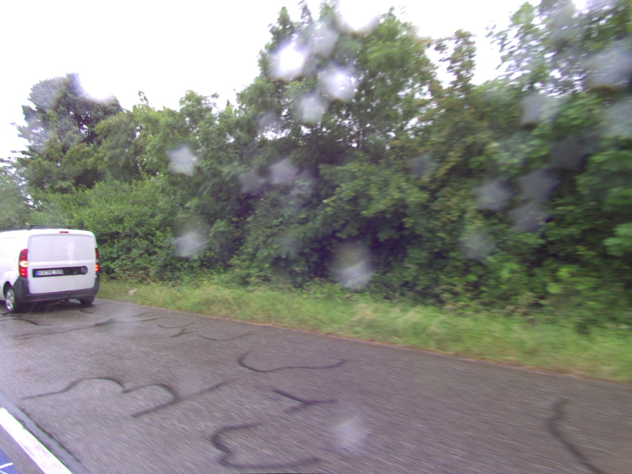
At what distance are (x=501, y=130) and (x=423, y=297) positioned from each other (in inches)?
137

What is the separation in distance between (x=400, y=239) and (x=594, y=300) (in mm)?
3595

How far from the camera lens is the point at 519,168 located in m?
7.25

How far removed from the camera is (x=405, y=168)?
8444 millimetres

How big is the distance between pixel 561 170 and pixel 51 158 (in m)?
26.5

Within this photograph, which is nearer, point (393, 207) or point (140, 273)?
point (393, 207)

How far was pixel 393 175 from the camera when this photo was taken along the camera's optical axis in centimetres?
747

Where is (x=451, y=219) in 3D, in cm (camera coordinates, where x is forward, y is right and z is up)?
(747, 247, 31)

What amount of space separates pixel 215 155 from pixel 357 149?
11.0 ft

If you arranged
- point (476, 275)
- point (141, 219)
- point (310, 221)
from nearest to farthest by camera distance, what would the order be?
point (476, 275), point (310, 221), point (141, 219)

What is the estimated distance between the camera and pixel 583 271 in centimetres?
665

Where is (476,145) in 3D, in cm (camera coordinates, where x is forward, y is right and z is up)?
(772, 301, 168)

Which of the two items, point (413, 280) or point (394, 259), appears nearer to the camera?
point (413, 280)

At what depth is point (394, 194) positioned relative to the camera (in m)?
7.09

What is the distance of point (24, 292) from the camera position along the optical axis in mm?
7750

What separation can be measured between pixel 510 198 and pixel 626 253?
1.90 metres

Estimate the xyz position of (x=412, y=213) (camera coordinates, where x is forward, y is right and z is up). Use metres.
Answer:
(8.04, 1.91, 0.45)

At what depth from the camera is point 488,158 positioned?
7400 millimetres

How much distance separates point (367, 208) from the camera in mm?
7207

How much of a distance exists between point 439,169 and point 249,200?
23.4ft

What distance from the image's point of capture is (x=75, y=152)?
1966cm

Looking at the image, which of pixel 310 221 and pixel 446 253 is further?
pixel 310 221

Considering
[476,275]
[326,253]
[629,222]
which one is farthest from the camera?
[326,253]
